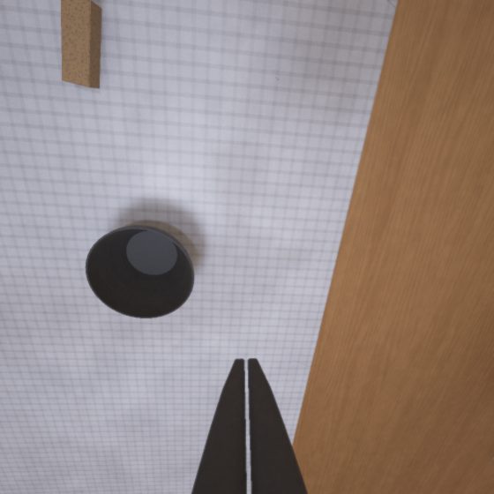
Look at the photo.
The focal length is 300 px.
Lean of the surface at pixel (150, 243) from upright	90 deg
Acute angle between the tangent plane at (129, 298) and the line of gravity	22 deg
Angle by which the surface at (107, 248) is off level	65 deg
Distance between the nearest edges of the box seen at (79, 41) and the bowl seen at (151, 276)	104 mm
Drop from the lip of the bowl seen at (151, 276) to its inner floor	43 mm
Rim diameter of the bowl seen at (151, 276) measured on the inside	88 mm
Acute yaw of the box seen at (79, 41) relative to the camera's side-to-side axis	77 deg
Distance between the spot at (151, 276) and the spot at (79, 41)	199 mm
